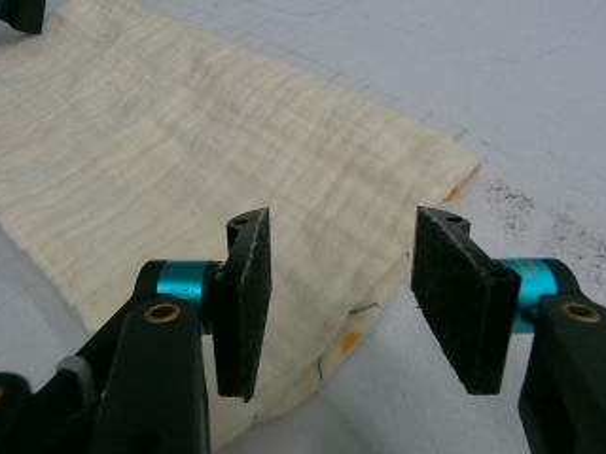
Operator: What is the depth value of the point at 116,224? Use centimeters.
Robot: 17
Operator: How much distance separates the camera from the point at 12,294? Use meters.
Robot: 0.16
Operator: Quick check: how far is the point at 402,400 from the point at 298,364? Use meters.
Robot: 0.03
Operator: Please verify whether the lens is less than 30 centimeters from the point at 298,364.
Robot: Yes.
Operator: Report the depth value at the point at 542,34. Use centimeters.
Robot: 24
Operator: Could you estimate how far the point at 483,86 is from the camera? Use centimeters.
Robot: 21
